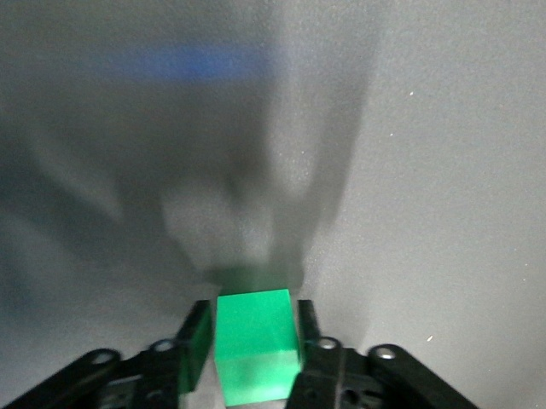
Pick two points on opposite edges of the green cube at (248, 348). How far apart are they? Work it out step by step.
Real span ≈ 3.2 cm
Edge pixels: (215, 352), (297, 343)
Apparent span = √((297 − 215)² + (352 − 343)²) = 82 px
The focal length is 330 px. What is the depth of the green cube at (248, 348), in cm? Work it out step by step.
Distance = focal length × real span / apparent span = 330 × 3.2 / 82 = 12.9 cm
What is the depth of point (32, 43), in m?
0.093
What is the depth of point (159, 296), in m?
0.153
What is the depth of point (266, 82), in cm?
10.6
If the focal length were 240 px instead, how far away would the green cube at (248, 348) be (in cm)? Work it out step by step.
Distance = focal length × real span / apparent span = 240 × 3.2 / 82 = 9.4 cm
